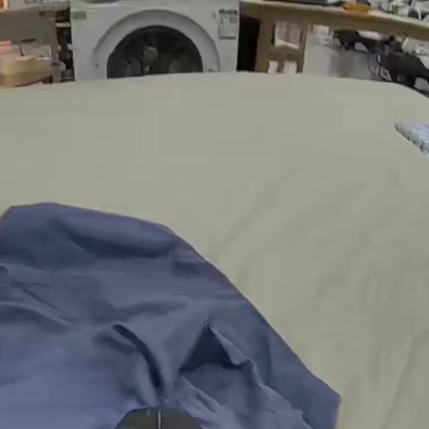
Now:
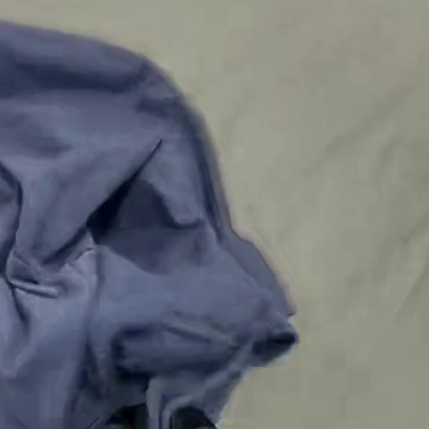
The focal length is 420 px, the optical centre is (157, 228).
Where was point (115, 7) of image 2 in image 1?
[128, 183]
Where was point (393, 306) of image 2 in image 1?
[389, 392]
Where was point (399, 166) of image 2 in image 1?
[376, 290]
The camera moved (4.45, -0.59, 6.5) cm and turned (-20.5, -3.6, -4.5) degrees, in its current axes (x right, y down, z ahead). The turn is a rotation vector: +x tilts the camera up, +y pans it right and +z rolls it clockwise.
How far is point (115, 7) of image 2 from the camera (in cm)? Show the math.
In image 1: (128, 183)
Lens distortion: too large to triangulate
Depth by eye ≈ 34.9 cm
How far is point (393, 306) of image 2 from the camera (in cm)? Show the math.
In image 1: (389, 392)
Lens distortion: too large to triangulate
Depth by eye ≈ 17.8 cm
